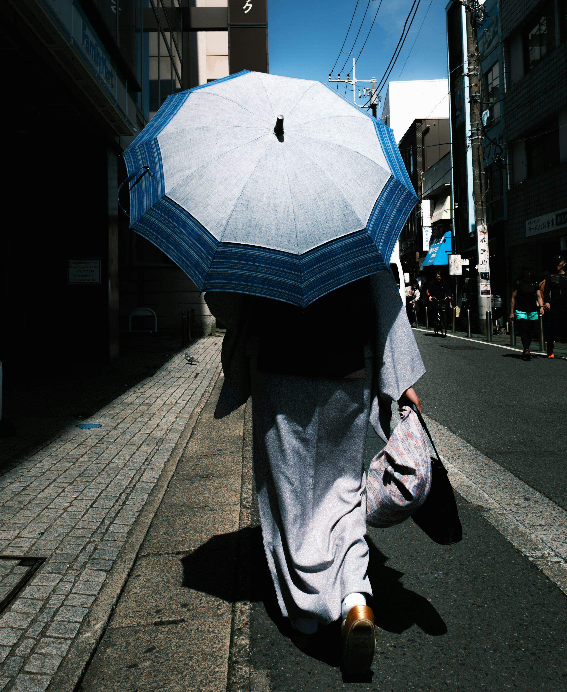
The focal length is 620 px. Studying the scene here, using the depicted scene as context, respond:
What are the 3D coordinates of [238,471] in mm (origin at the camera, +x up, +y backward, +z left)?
(-920, -4554, 330)

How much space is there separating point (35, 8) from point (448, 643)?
6.78 metres

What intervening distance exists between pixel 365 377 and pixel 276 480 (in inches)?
19.5

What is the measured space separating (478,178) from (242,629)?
18042 mm

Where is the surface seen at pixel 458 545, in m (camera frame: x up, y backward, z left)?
(-1.04, -3.24, -0.91)

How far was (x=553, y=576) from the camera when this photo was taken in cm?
285

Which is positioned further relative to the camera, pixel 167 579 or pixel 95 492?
pixel 95 492

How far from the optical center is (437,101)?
4939 centimetres

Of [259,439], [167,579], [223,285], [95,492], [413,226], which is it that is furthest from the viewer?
[413,226]

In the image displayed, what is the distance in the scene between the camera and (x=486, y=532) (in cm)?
341

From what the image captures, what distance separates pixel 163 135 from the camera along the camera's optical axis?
2156 mm

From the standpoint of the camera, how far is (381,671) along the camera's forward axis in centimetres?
217

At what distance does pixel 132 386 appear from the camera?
898 centimetres

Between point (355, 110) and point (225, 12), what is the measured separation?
21557 millimetres

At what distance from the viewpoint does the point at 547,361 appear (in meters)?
11.4

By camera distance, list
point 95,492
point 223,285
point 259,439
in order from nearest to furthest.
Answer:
point 223,285 < point 259,439 < point 95,492

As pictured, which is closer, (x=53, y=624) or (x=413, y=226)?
(x=53, y=624)

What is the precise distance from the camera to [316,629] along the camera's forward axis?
2284mm

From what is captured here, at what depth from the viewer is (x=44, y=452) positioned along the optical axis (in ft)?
16.7

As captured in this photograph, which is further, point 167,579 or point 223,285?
point 167,579

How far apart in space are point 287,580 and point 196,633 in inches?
17.8

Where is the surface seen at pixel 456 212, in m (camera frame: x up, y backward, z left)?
(6.48, -30.06, -8.42)

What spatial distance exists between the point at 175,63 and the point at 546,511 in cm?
1891
